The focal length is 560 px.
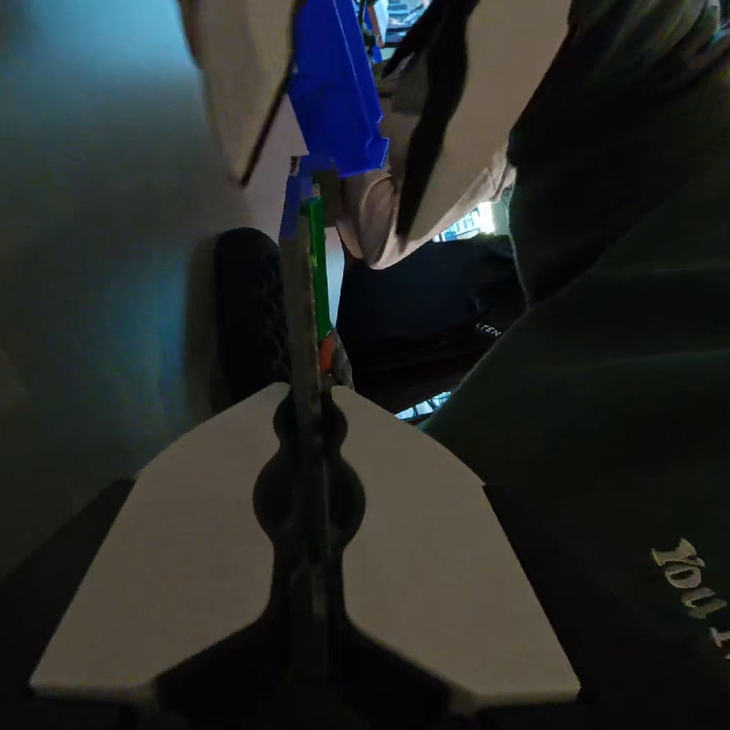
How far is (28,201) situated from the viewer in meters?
0.162

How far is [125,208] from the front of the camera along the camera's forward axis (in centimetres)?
21.5

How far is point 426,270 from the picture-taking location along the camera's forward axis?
1236 millimetres

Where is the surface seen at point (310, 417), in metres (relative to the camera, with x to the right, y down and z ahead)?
(-0.012, 0.012, 0.116)

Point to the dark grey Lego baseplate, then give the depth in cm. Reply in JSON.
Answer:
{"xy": [303, 312], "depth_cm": 10.8}

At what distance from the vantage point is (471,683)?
0.202ft

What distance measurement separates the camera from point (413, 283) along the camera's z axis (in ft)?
3.985

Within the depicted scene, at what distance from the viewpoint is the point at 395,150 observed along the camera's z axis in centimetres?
102.9

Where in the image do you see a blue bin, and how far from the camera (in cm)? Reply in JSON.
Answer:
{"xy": [335, 103], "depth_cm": 61.0}

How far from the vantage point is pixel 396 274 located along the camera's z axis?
4.047 feet

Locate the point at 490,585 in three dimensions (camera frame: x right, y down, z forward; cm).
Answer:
(1.7, 3.1, 7.5)

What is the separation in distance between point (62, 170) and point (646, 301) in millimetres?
267

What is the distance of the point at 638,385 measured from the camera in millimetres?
262
